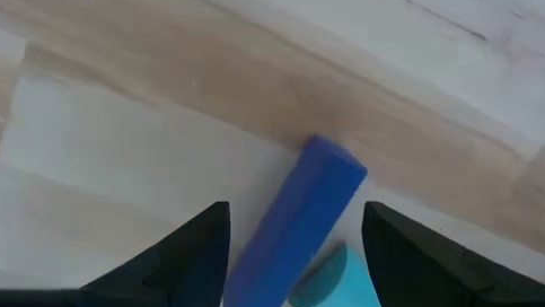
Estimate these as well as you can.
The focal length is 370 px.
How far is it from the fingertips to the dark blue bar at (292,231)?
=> Approximately 21 mm.
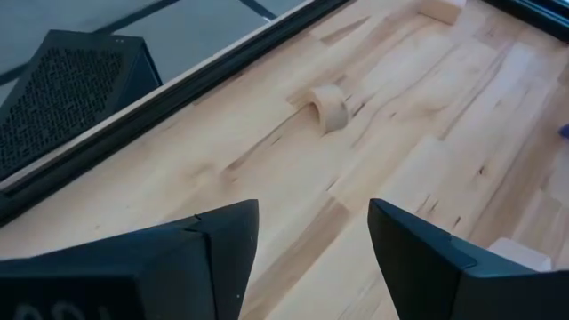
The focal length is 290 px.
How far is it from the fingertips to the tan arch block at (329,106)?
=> Approximately 240 mm.
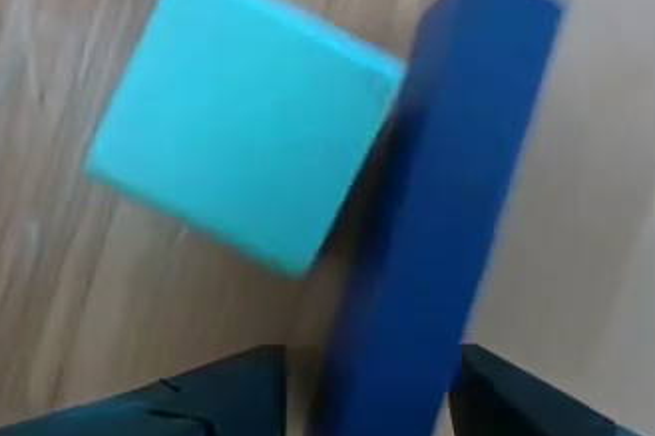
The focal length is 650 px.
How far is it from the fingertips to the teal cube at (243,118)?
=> Approximately 51 mm.
